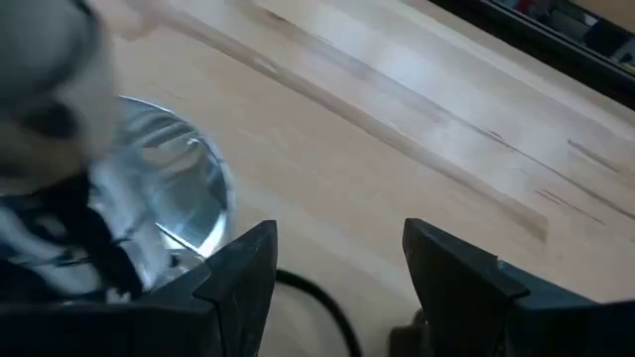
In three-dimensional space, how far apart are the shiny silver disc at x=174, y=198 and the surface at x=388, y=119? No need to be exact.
123 millimetres.
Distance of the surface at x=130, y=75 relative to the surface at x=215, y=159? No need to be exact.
65 millimetres.
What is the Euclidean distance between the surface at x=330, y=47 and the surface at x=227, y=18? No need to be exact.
68 millimetres.
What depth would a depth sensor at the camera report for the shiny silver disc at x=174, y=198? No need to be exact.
128 millimetres.
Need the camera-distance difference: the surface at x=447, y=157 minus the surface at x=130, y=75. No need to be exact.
25 millimetres.
